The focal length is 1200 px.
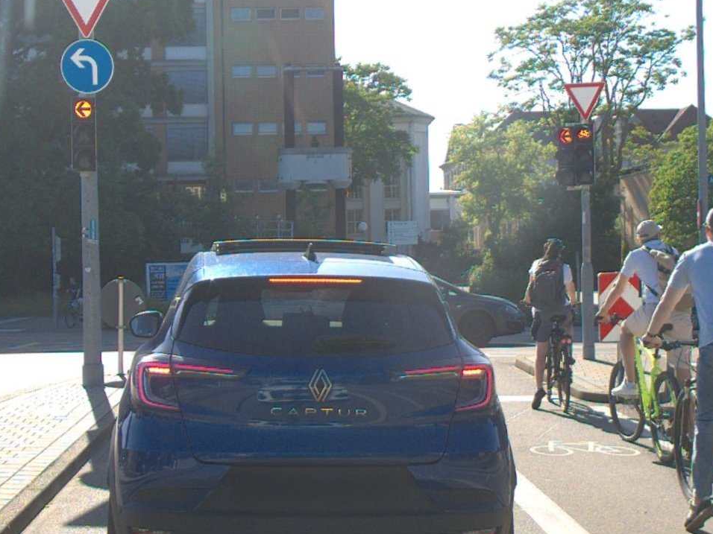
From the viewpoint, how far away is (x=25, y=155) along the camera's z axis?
5260cm

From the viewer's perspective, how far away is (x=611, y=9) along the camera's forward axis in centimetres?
7025

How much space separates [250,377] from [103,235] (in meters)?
49.3

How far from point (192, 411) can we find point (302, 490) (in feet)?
1.79

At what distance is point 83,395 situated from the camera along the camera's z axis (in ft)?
41.4

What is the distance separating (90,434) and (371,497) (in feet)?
17.0

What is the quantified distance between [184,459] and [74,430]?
552cm

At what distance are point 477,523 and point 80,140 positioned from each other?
50.2 meters

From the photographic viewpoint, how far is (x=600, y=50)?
219ft

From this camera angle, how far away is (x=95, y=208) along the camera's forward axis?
177 ft

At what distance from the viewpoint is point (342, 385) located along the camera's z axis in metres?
4.78

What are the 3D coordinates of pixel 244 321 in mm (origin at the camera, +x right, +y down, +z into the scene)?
(-473, 218, 5048)

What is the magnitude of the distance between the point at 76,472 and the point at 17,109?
43646mm

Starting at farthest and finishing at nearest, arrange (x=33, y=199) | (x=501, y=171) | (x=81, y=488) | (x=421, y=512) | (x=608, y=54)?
(x=501, y=171)
(x=608, y=54)
(x=33, y=199)
(x=81, y=488)
(x=421, y=512)

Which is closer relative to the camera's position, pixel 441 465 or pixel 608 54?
pixel 441 465

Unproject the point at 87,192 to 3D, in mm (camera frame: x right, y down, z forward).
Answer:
(-11663, -3080, 51724)

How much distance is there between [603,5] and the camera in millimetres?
68975

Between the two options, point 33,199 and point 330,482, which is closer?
point 330,482

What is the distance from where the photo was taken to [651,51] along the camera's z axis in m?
70.4

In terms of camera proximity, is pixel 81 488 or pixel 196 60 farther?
pixel 196 60

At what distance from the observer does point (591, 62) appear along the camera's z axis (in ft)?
219

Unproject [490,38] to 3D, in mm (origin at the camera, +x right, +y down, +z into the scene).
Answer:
(7572, -12382, 68519)

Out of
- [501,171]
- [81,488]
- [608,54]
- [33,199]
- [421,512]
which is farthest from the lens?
[501,171]
